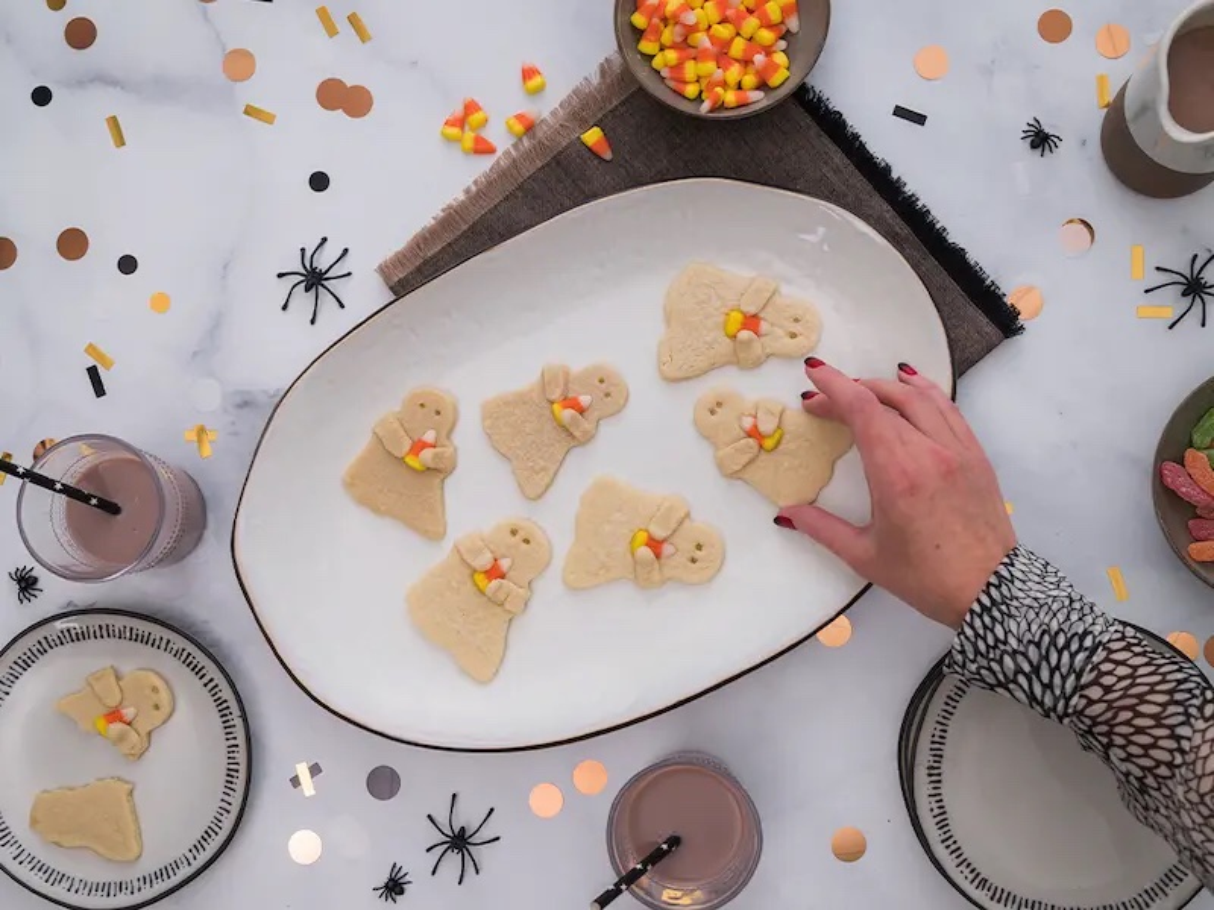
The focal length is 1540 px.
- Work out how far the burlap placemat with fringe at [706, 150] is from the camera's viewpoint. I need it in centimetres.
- That's 87.2 centimetres.
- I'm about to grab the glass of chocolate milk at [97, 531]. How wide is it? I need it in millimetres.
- That'd be about 80 millimetres.
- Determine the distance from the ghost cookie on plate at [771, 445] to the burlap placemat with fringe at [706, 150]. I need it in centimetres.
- Roughly 17.2 centimetres in a straight line.
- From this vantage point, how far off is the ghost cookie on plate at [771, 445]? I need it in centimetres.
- Looks like 84.8 centimetres.
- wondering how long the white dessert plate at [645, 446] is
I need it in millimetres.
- close to 413 millimetres
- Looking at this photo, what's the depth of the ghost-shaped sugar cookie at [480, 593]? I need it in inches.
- The depth is 34.0 inches.
